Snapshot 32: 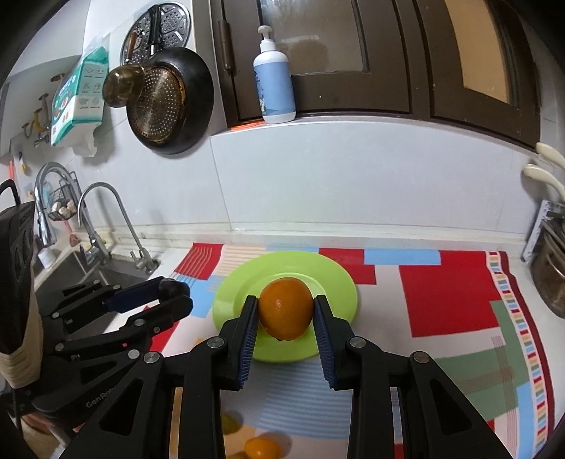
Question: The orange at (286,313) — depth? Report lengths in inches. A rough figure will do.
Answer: 4

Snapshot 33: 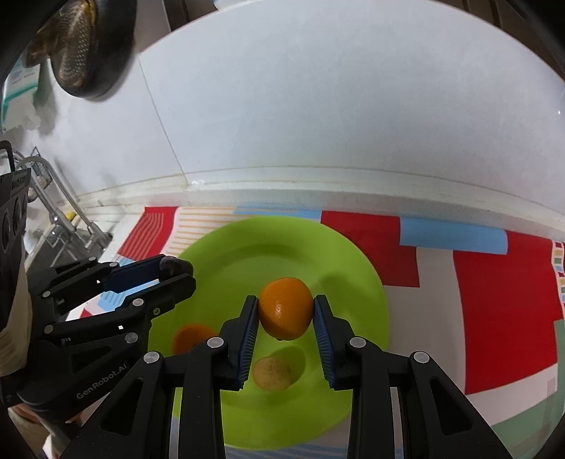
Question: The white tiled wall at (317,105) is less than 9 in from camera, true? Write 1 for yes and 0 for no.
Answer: 1

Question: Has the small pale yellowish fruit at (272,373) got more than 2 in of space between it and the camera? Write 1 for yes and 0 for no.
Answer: 1

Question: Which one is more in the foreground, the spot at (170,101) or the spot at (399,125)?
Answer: spot at (399,125)

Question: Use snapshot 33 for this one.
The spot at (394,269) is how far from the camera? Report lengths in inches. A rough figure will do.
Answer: 7

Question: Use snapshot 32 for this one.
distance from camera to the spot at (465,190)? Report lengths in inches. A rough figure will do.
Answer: 11

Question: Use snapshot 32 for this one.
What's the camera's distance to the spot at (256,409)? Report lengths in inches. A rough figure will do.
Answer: 8

